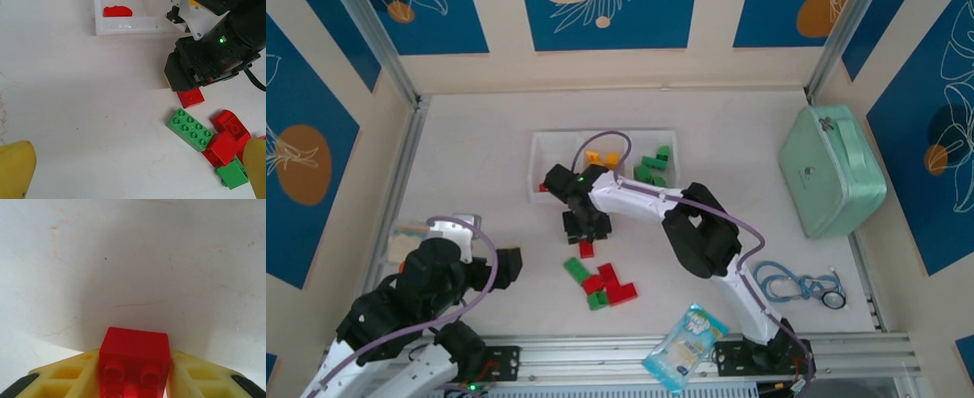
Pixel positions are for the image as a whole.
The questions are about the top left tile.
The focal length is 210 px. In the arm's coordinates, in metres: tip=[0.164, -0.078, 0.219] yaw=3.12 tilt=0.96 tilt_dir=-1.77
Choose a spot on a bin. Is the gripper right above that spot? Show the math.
Bin: at (124, 28)
Going straight down, the gripper lands at: (102, 173)
Offset right in the picture ≈ 0.020 m
Offset up in the picture ≈ 0.214 m
Picture right, in the arm's axes = (cos(yaw), sin(yaw)) = (cos(3.12), sin(3.12)) = (-1.000, 0.022)
Picture up, in the arm's axes = (-sin(yaw), cos(yaw)) = (-0.022, -1.000)
Move = offset right × picture right + offset up × picture up = 0.020 × (-1.000, 0.022) + 0.214 × (-0.022, -1.000) = (-0.025, -0.214) m
Target = tip + move = (0.164, -0.078) + (-0.025, -0.214) = (0.139, -0.292) m
Length of the move = √((-0.025)² + (-0.214)²) = 0.215 m
Lined up (within 0.02 m)? 0.215 ≥ 0.02, so no
